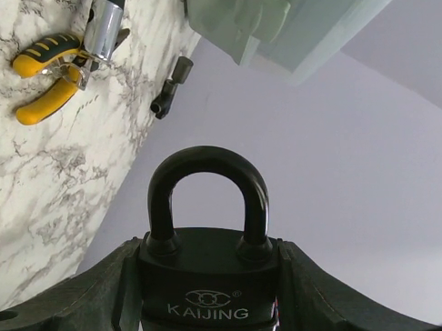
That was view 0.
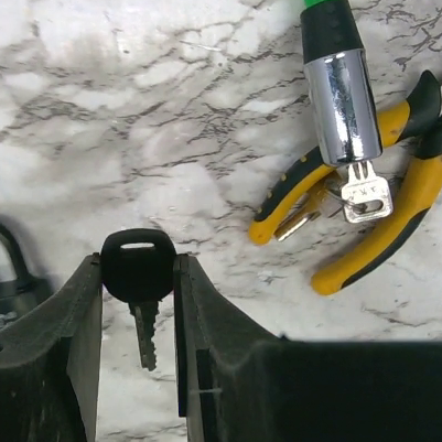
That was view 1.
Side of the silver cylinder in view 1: right.
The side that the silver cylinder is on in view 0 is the left.
